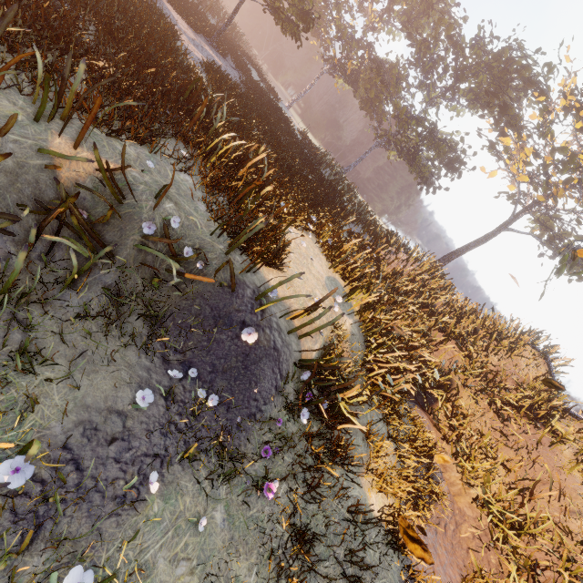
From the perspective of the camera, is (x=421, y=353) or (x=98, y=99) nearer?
(x=98, y=99)

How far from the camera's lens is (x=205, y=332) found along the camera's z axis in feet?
16.5

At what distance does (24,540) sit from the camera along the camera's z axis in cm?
256

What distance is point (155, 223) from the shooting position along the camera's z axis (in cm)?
473

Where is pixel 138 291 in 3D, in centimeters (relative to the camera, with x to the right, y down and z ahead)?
(-255, -1, 485)

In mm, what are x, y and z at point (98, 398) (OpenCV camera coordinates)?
(-2387, 1326, 3611)

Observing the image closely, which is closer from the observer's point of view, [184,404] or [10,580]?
[10,580]

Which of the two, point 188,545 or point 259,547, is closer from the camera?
point 188,545

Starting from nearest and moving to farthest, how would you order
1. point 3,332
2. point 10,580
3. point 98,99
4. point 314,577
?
1. point 10,580
2. point 3,332
3. point 98,99
4. point 314,577

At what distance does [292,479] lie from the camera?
4871 mm

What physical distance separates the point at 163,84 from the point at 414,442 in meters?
11.9

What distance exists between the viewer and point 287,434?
5.05 m

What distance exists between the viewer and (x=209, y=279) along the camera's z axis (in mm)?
4922

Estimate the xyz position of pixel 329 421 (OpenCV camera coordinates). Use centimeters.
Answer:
(76, 260, 585)

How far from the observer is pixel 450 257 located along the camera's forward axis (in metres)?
32.5

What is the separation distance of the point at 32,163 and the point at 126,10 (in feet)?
25.9

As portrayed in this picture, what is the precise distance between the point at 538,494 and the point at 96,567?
12700 millimetres

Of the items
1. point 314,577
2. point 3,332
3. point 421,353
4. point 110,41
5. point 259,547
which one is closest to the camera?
point 3,332

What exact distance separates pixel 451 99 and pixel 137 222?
34.6 m

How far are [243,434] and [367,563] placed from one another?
119 inches

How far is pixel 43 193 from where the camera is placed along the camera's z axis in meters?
3.96

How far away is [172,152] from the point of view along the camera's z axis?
5699 millimetres

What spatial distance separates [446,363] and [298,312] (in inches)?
390
